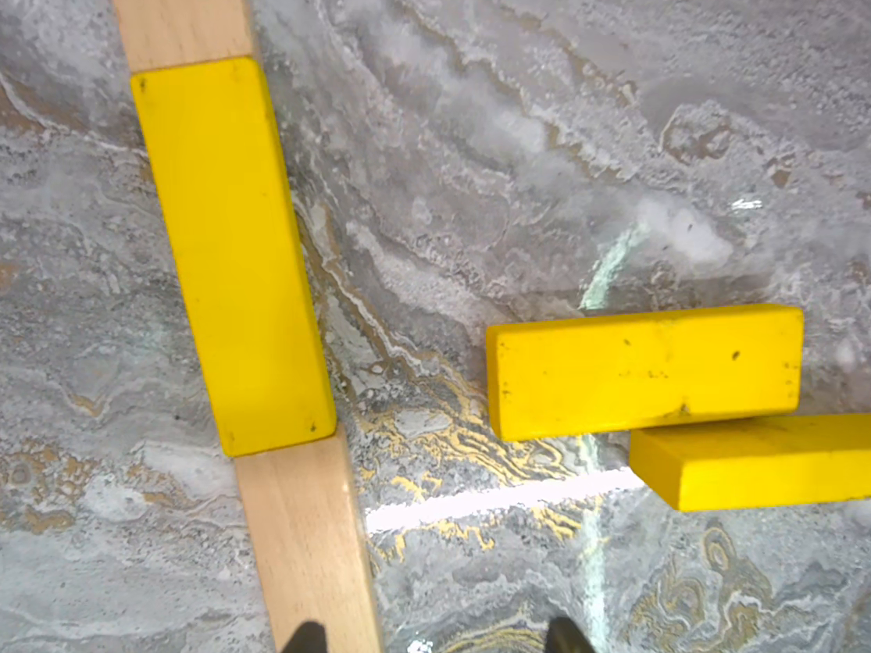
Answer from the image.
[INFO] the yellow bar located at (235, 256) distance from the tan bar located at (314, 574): 8.5 cm
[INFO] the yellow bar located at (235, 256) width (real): 3.1 cm
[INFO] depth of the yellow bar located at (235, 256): 13.2 cm
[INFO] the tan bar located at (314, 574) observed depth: 14.9 cm
